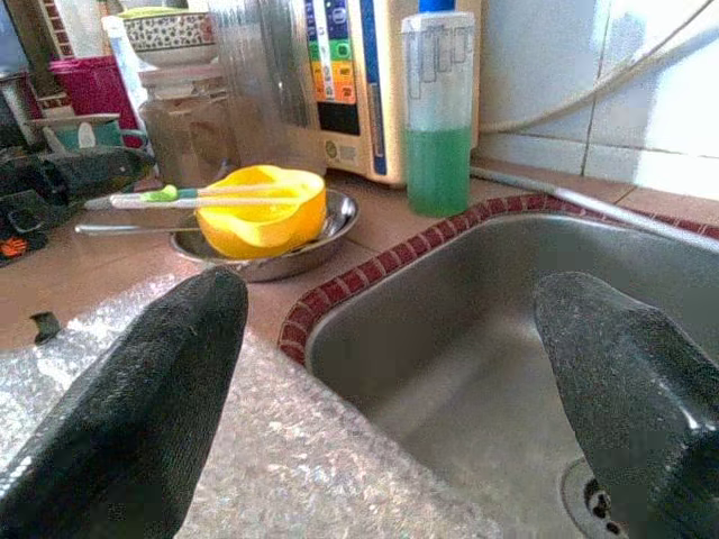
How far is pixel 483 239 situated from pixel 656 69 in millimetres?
216

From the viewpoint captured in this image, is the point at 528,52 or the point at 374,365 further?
the point at 528,52

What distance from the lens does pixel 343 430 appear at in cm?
19.7

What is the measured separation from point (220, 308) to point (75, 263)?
0.416 metres

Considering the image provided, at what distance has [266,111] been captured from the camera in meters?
0.497

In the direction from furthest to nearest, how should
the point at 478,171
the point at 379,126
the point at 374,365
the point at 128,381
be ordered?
the point at 478,171, the point at 379,126, the point at 374,365, the point at 128,381

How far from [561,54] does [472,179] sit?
15.2cm

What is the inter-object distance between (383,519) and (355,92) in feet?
1.289

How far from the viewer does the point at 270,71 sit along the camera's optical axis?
0.475m

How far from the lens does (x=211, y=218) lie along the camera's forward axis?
0.343 m

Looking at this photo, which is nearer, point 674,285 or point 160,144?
point 674,285

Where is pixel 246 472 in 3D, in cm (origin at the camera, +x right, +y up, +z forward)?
(-4.6, -8.4, 18.4)

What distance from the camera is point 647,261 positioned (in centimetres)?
39.6

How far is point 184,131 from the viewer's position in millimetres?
490

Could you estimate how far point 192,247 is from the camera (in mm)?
376

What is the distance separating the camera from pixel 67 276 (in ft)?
1.314

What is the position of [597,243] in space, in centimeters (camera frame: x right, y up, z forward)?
(22.0, 1.9, 42.4)

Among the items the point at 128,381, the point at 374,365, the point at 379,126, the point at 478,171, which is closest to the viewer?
the point at 128,381

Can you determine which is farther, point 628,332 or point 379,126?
point 379,126

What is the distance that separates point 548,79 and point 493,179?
11.8 cm

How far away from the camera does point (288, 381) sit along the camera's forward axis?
9.00 inches

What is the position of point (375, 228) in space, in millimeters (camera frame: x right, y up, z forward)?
(15, 32, 424)

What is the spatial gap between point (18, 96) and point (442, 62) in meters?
0.559
